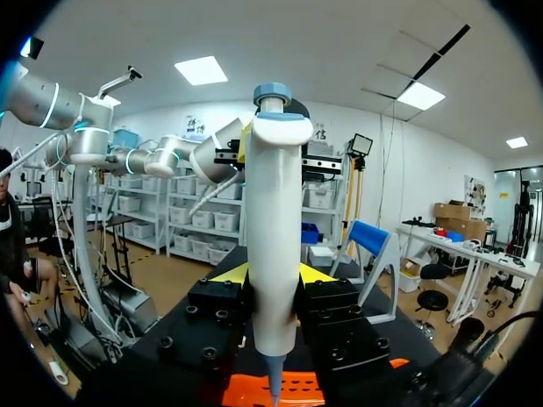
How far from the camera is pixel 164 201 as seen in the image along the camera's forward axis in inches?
105.13

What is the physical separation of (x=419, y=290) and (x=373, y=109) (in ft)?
9.37

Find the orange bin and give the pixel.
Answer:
[253,391]

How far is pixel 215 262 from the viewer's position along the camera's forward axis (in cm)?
220.0

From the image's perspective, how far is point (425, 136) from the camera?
7.946ft

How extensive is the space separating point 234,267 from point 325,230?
6.949ft

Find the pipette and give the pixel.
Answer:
(274, 246)

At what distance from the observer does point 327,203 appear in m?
2.12

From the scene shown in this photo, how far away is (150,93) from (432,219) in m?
5.59

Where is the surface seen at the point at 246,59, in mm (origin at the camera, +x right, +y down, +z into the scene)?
(-309, -1690, 1677)

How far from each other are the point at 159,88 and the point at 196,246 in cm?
259.5

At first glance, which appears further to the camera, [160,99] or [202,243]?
[160,99]

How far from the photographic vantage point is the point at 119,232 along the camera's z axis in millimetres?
2600

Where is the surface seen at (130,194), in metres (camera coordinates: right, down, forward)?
(-2.798, -0.155, 2.883)

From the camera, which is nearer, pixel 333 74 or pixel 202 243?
pixel 333 74

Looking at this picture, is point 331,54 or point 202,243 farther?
point 202,243

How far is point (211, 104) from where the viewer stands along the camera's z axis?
279.3cm

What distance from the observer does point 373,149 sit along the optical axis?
2.56m

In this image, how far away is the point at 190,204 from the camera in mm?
2792
